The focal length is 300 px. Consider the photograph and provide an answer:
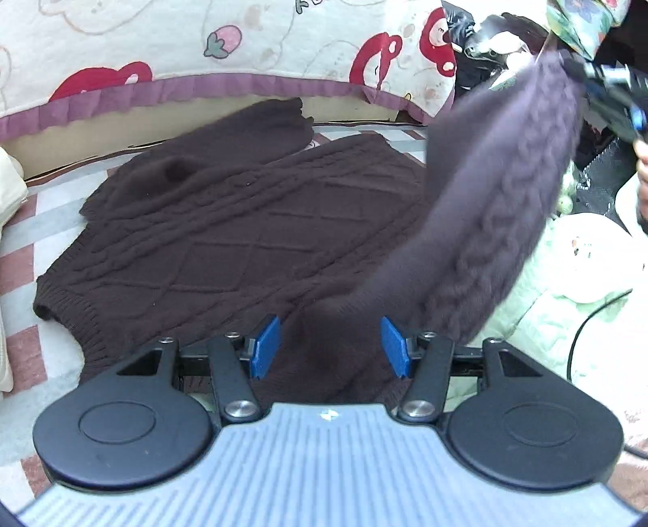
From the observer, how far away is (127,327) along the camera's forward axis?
236 millimetres

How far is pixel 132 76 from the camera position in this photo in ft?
1.124

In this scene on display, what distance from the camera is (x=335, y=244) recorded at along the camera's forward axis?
0.398 metres

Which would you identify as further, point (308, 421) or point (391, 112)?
point (391, 112)

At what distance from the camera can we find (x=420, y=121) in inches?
36.10

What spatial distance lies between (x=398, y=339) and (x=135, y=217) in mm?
344

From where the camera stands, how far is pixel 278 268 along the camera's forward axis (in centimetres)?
34.6

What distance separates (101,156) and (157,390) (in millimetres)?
519

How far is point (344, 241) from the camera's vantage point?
405mm

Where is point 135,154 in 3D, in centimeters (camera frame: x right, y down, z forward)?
(-34.1, -18.7, 44.0)

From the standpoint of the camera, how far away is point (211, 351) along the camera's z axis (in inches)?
3.59

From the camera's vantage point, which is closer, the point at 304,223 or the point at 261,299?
the point at 261,299

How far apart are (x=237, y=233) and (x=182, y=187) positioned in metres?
0.106

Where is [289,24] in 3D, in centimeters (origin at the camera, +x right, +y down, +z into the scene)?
(-7.3, -46.3, 46.4)

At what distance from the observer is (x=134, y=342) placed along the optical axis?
0.748 ft

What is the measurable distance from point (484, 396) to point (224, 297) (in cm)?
27.2

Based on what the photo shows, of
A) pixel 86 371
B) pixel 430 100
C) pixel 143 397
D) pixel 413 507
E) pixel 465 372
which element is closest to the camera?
pixel 413 507
